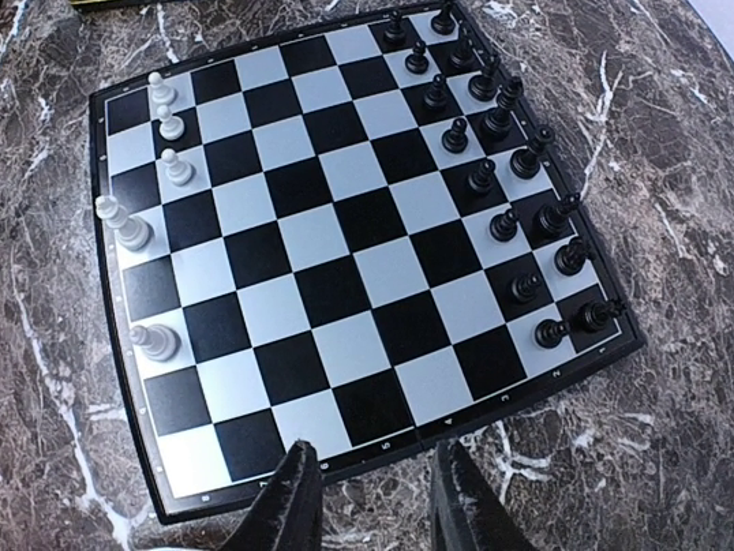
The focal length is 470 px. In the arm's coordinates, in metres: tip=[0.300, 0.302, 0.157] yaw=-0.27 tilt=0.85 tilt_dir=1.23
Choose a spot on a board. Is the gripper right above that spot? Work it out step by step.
Board: at (328, 274)
Spot straight below the gripper: (358, 436)
Offset right in the picture ≈ -0.017 m
Offset up in the picture ≈ 0.083 m
Picture right, in the arm's axes = (cos(yaw), sin(yaw)) = (cos(-0.27), sin(-0.27)) = (0.964, -0.267)
Picture up, in the arm's axes = (-sin(yaw), cos(yaw)) = (0.267, 0.964)
Move = offset right · picture right + offset up · picture up = -0.017 · (0.964, -0.267) + 0.083 · (0.267, 0.964) = (0.006, 0.085) m
Goal = tip + move = (0.300, 0.302) + (0.006, 0.085) = (0.306, 0.387) m
Distance to move = √(0.006² + 0.085²) = 0.085 m
Lined up (within 0.02 m)? 0.085 ≥ 0.02, so no
